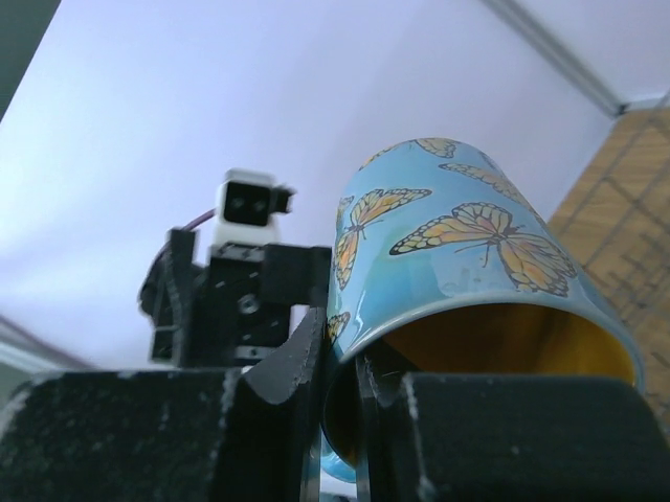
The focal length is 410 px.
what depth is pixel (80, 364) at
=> About 79.3 cm.
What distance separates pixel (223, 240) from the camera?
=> Roughly 33.1 cm from the viewpoint.
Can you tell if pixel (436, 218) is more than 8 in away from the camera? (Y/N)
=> N
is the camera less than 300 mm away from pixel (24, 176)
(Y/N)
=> N
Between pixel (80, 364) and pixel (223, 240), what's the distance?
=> Straight line: 65.2 cm.
